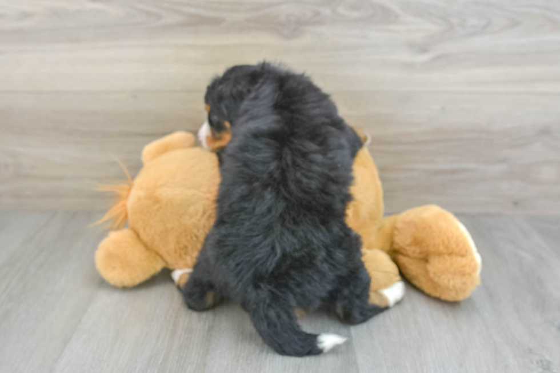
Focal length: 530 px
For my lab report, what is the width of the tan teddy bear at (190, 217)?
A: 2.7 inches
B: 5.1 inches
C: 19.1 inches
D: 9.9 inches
D
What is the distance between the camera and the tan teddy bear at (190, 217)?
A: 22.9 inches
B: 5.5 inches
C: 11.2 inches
A
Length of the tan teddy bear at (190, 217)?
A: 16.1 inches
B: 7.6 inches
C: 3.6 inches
A
